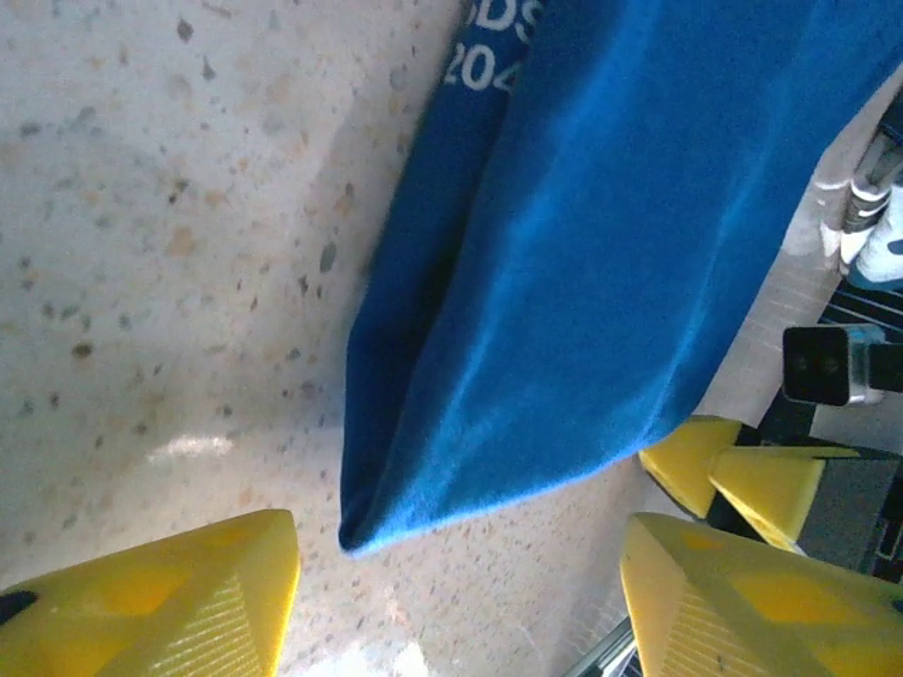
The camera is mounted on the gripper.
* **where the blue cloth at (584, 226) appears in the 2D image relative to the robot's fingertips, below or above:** above
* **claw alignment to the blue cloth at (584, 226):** 28 mm to the right, 38 mm up
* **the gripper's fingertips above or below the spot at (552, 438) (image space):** below
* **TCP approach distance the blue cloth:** 57 mm
